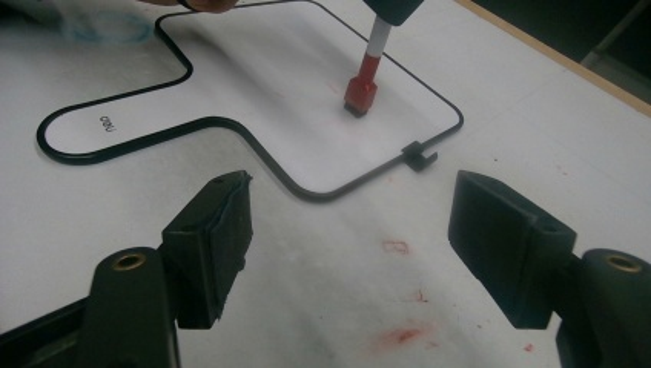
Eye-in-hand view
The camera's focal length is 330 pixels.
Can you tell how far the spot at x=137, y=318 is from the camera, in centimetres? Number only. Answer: 5.3
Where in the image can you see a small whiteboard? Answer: x=254, y=92
